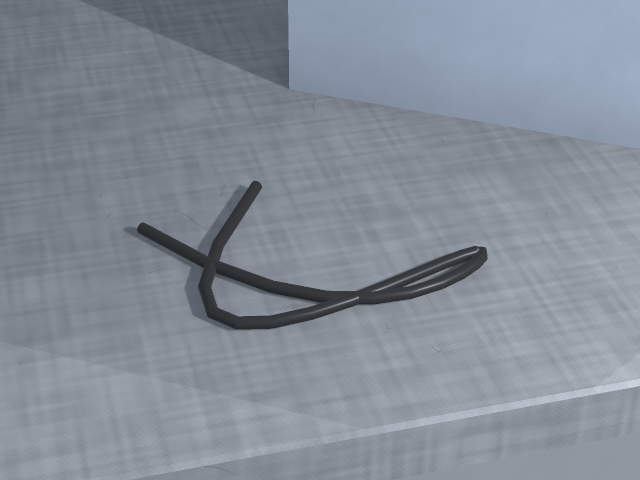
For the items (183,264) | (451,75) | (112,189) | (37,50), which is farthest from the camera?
(37,50)

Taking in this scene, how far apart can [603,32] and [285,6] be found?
9.34 inches

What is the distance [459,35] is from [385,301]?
0.579 feet

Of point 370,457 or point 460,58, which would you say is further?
point 460,58

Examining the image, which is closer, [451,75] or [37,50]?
[451,75]

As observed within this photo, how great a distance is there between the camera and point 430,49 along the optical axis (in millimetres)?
693

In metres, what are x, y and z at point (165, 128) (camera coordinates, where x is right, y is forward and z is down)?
(-0.081, 0.700, -0.058)

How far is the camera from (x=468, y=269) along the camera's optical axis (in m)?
0.59

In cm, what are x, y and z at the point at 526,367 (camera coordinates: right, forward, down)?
(8.4, 54.0, 5.2)

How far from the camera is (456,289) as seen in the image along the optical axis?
58.4 centimetres

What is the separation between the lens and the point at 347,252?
0.61 meters

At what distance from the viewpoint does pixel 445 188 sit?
2.139ft

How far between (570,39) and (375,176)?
119mm

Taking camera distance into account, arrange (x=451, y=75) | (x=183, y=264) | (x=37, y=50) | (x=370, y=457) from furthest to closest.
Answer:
(x=37, y=50) > (x=451, y=75) > (x=183, y=264) > (x=370, y=457)

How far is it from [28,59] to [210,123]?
0.433 feet

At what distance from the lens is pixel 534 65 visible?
2.224 feet

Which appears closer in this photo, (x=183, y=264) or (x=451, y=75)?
(x=183, y=264)

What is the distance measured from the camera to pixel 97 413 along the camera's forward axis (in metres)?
0.52

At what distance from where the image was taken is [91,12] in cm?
81.8

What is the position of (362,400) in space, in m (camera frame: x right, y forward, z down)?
(0.017, 0.524, 0.063)

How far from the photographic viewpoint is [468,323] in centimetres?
56.4

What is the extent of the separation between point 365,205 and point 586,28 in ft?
0.46
